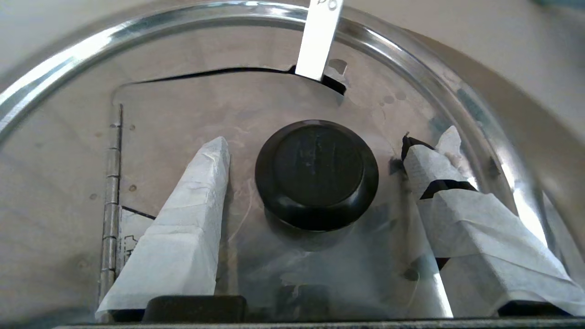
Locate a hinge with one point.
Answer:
[112, 182]

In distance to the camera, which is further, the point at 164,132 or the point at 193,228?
the point at 164,132

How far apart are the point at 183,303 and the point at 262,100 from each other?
0.391 ft

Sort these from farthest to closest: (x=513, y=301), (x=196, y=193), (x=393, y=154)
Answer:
(x=393, y=154) > (x=196, y=193) > (x=513, y=301)

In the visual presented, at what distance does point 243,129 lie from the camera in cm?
15.3

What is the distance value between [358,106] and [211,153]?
8.5 centimetres

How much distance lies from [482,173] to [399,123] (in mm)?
46

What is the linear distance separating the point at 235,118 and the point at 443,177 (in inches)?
4.05

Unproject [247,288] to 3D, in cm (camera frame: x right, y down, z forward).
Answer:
(-1.9, 5.0, 11.8)

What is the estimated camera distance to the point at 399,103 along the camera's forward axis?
0.161 metres

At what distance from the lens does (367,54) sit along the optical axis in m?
0.173

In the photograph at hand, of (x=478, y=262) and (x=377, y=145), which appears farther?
(x=377, y=145)

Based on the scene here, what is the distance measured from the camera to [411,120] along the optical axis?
156 mm

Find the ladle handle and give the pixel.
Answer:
(318,40)

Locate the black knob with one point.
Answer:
(316, 171)

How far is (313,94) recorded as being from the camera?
0.537ft

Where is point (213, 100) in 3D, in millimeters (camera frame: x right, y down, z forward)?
(-44, -35, 160)

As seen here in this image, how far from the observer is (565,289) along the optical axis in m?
0.065

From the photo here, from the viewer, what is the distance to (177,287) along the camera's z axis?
6.8 cm

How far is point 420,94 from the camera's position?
162mm
